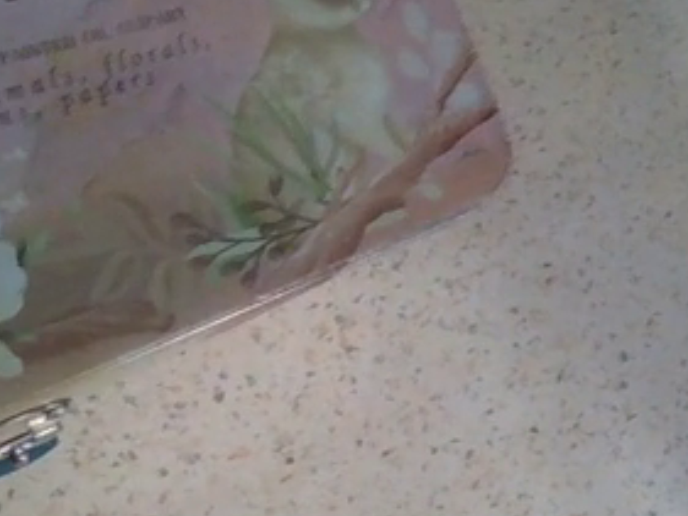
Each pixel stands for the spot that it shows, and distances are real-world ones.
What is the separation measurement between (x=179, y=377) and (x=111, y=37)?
10.7 cm

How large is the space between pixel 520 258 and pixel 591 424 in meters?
0.06

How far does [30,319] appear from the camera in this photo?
178 mm

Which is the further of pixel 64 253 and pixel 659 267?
pixel 659 267

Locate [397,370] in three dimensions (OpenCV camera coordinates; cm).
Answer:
(1.7, 3.5, 29.5)

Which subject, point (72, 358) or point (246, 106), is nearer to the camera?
point (72, 358)

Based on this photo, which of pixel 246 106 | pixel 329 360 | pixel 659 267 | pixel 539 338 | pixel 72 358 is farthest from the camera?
pixel 659 267

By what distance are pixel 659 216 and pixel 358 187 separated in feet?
0.59

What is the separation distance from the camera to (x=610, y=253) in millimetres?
334

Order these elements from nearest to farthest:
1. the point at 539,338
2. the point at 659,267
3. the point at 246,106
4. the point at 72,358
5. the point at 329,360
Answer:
the point at 72,358 < the point at 246,106 < the point at 329,360 < the point at 539,338 < the point at 659,267

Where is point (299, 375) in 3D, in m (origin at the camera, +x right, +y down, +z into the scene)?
(-0.012, 0.035, 0.283)

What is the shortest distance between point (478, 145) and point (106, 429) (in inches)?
4.89

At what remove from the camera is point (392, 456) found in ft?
0.95

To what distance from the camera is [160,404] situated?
10.53 inches

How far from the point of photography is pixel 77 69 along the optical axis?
190 mm

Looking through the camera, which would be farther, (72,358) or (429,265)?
(429,265)

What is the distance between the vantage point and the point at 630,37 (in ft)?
1.17

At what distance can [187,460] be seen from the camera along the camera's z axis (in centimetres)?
26.7

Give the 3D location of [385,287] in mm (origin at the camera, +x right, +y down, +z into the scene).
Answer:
(13, 9, 299)

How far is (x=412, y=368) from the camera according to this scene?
0.30 m

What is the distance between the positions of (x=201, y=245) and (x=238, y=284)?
10 mm

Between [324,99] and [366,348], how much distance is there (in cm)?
10.5

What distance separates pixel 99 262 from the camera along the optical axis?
0.18m
